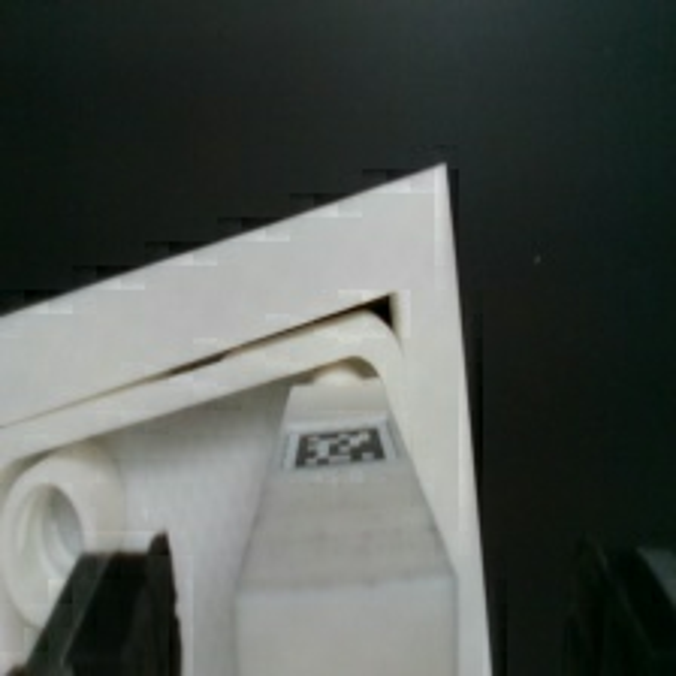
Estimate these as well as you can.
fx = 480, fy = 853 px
Measured in 3D, the distance from the point at x=508, y=294 to the point at x=451, y=629 is 14 cm.
From where the picture was taken, the point at x=608, y=46 is about 19 cm away.
The camera's distance to the point at x=176, y=206 is greater than its distance to the point at x=451, y=629 by 12 cm.
Weighing the point at x=508, y=294 against the point at x=303, y=596 for camera distance, the nearer is the point at x=303, y=596.
Comparing how far the point at x=279, y=366 and the point at x=532, y=638 are from the camera, the farther is the point at x=532, y=638.
